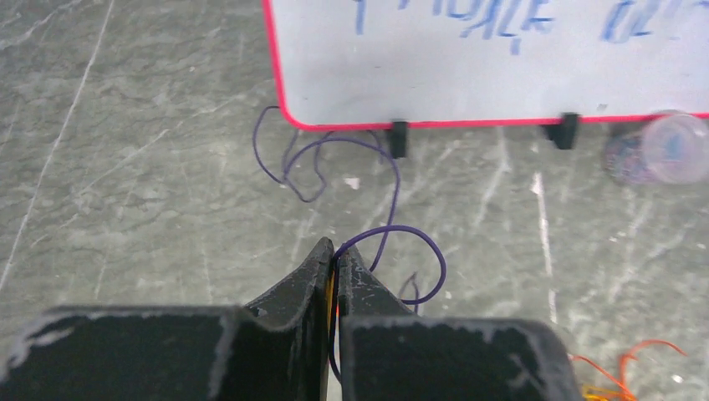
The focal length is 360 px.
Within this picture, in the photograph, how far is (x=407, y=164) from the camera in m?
0.337

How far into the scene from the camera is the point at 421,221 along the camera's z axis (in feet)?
1.096

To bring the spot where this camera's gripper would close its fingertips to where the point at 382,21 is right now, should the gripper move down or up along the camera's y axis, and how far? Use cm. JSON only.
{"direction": "up", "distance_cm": 14.1}

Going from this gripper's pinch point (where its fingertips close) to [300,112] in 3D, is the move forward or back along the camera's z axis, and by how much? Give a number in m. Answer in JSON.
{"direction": "forward", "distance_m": 0.144}

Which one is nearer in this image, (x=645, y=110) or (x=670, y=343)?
(x=645, y=110)

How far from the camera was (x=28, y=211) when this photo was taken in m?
0.308

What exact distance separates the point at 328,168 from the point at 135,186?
0.562 ft

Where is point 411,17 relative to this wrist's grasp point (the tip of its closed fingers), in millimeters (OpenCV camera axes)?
(45, -143, 94)

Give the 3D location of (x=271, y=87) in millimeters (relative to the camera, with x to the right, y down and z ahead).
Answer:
(-76, -106, 331)

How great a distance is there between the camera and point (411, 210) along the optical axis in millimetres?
334

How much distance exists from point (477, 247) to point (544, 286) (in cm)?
7.5

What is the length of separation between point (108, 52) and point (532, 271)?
439 millimetres

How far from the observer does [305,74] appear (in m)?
0.270

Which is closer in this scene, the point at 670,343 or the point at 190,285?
the point at 190,285

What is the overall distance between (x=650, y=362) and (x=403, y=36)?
37.8cm

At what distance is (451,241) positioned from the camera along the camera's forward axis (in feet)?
1.098

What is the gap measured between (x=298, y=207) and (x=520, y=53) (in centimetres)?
21.7

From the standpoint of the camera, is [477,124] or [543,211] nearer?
[477,124]

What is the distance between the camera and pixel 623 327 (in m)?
0.342

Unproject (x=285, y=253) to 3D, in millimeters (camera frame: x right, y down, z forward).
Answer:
(-61, 45, 322)

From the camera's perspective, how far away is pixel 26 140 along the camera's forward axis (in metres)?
0.312

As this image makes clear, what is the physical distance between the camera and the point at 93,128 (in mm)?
317

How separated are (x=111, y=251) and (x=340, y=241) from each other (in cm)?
20.0

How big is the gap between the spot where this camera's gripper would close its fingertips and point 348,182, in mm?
185

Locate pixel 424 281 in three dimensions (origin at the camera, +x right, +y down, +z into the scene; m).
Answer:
(0.065, 0.072, 0.330)
